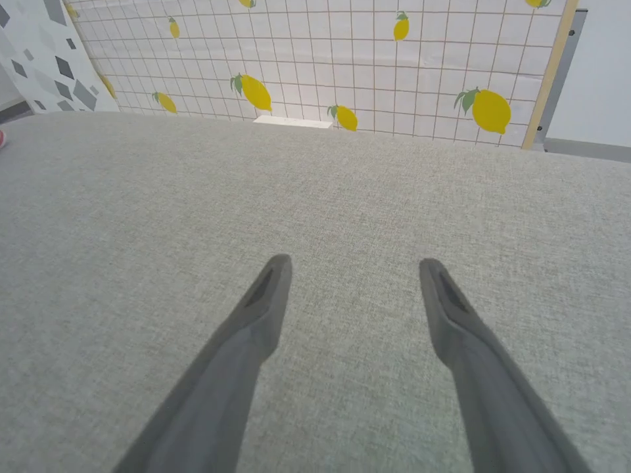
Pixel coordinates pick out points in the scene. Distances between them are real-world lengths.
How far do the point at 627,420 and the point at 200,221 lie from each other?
0.712ft

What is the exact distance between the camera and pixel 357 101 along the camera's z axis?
30.07 inches

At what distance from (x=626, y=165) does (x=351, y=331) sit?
9.53 inches

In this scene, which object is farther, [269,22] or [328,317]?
[269,22]

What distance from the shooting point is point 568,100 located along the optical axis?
0.719m

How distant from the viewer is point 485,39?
57.6 centimetres

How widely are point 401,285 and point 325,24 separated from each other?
2.356 feet

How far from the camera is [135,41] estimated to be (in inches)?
36.28

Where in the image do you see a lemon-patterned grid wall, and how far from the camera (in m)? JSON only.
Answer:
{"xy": [382, 60], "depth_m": 0.681}

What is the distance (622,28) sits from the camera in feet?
1.946

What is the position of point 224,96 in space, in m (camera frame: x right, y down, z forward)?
(-0.247, -0.388, 0.920)

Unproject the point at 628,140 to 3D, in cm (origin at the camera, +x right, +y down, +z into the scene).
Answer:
(76.9, -23.7, 71.1)

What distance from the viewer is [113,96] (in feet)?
3.627

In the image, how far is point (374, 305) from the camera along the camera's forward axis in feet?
0.470

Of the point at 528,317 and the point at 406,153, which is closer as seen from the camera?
the point at 528,317

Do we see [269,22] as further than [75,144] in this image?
Yes

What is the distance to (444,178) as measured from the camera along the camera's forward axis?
0.216m

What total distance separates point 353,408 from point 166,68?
1.074m

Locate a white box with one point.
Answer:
(292, 121)
